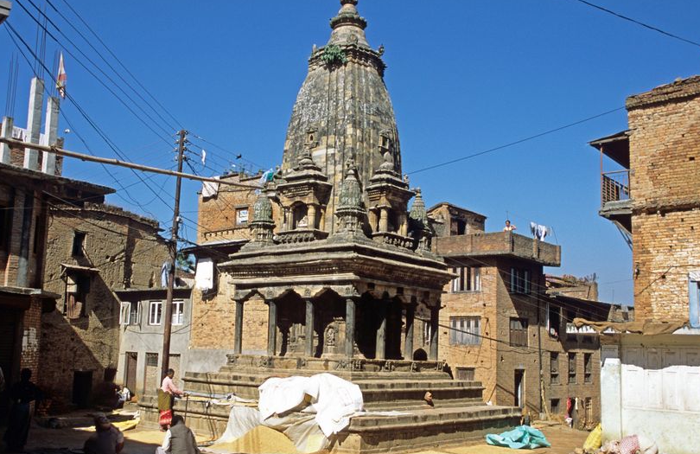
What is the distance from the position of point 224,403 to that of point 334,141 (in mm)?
9818

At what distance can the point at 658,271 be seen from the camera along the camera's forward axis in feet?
67.7

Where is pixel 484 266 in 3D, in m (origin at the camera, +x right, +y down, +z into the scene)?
(7.48, 2.22, 40.25)

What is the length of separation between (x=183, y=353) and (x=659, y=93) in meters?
26.6

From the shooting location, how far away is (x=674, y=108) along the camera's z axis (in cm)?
2094

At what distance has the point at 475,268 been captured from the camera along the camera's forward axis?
4070cm

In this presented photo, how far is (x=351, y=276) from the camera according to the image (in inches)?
831

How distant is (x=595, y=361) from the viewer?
46630 mm

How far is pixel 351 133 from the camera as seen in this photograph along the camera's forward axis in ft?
80.5

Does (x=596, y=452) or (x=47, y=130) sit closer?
(x=596, y=452)

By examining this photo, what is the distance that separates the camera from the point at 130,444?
17.3 meters

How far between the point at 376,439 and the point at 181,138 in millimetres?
16946

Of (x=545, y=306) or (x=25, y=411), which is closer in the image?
(x=25, y=411)

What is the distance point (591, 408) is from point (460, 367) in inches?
422

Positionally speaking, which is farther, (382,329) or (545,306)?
(545,306)

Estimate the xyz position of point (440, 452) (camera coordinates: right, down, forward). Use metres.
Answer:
(2.30, 5.76, 18.29)

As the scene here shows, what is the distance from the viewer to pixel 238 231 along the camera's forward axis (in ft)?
132

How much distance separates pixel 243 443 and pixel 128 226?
22078mm

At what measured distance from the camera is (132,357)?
38568 millimetres

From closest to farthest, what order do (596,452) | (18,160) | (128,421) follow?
(596,452) < (128,421) < (18,160)

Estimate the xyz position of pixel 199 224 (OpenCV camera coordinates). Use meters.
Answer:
(-9.64, -0.17, 45.61)

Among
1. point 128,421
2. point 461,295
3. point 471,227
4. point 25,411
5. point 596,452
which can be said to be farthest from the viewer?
point 471,227

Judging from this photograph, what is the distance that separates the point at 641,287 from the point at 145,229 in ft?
84.1
